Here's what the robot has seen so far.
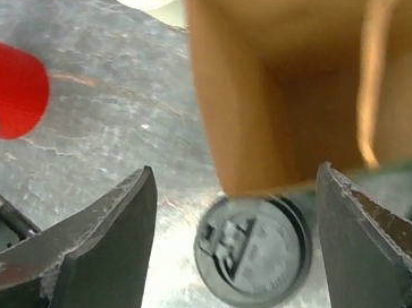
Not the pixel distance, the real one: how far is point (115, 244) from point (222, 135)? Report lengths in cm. 14.2
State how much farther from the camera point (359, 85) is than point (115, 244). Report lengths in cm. 34.6
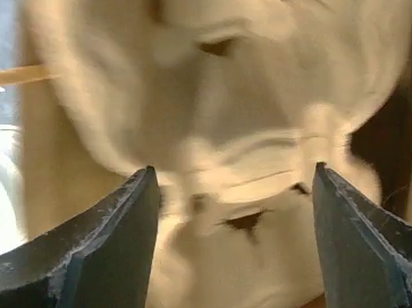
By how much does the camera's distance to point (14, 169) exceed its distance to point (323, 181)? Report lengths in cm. 20.4
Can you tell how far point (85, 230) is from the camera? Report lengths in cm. 9.9
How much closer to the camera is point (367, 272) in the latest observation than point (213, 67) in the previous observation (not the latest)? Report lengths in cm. 16.0
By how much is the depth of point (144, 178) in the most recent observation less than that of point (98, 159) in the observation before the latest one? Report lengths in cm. 40.7
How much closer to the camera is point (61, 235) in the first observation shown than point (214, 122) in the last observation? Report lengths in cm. 8.3
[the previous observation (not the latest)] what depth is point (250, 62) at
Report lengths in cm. 33.8
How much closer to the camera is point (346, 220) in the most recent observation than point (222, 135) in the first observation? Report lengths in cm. 13.4
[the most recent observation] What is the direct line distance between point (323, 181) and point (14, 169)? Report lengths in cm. 25.9
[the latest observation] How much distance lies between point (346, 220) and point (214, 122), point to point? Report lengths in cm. 8.3
